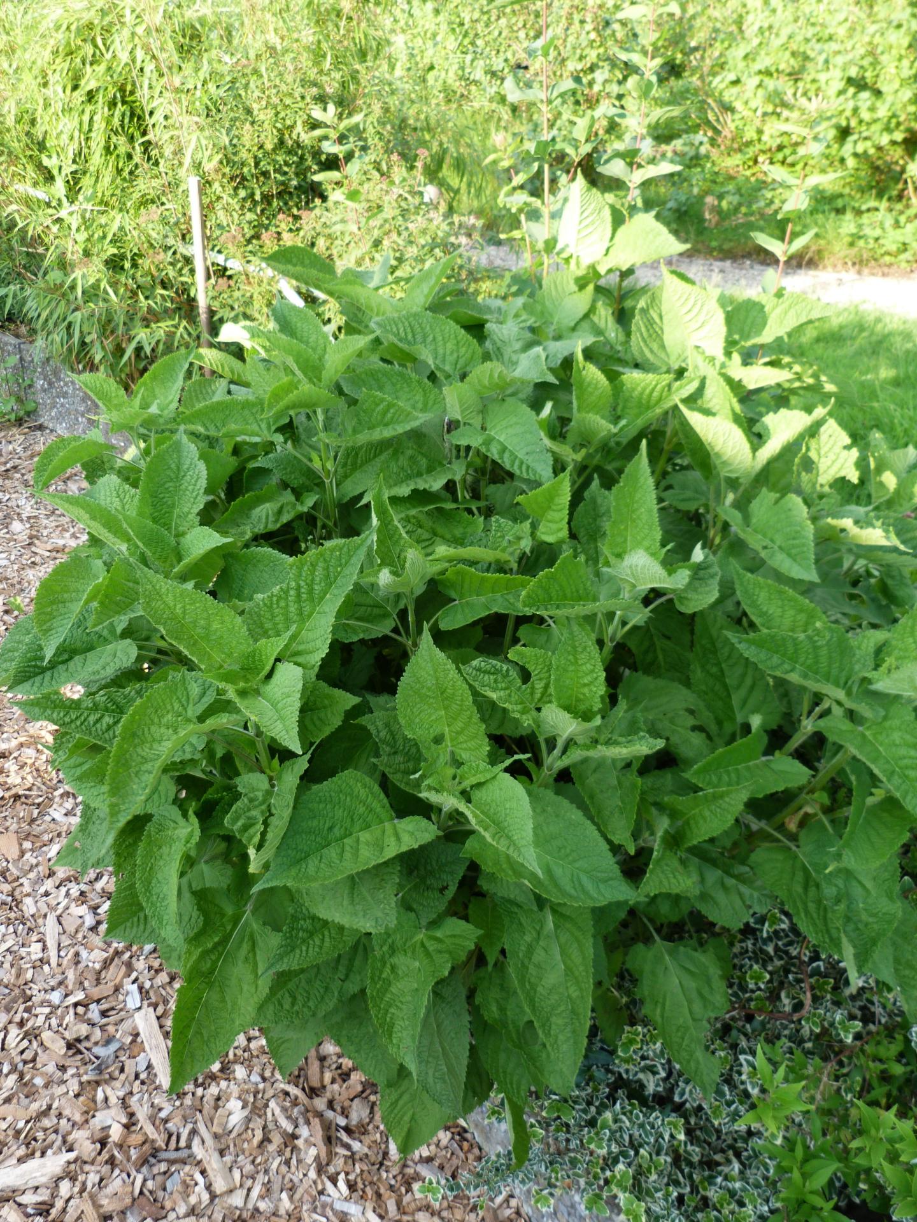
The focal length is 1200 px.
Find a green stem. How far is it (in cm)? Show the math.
Position in the image: (810, 788)
Endpoints: (769, 826), (849, 750)
Span in the image = sqrt((849 - 769)^2 + (826 - 750)^2) = 110 px
Real span: about 9.4 cm
Depth = focal length * real span / span in the image = 1200 * 9.4 / 110 = 102.5 cm
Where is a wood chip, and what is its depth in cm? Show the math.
Position in the image: (153, 1044)
Endpoints: (142, 1008), (167, 1088)
Span in the image = sqrt((167 - 142)^2 + (1088 - 1008)^2) = 84 px
Real span: about 10.1 cm
Depth = focal length * real span / span in the image = 1200 * 10.1 / 84 = 144.3 cm
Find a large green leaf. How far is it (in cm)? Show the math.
Position in the image: (554, 977)
Endpoints: (542, 907), (571, 1088)
Span in the image = sqrt((571 - 542)^2 + (1088 - 907)^2) = 183 px
Real span: about 14.6 cm
Depth = focal length * real span / span in the image = 1200 * 14.6 / 183 = 95.7 cm
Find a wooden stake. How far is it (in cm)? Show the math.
Position in the image: (200, 260)
Endpoints: (193, 175), (208, 375)
Span in the image = sqrt((208 - 193)^2 + (375 - 175)^2) = 201 px
Real span: about 43.5 cm
Depth = focal length * real span / span in the image = 1200 * 43.5 / 201 = 259.7 cm
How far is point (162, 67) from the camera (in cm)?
303.6
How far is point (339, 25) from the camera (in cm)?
351.6
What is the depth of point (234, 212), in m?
3.052
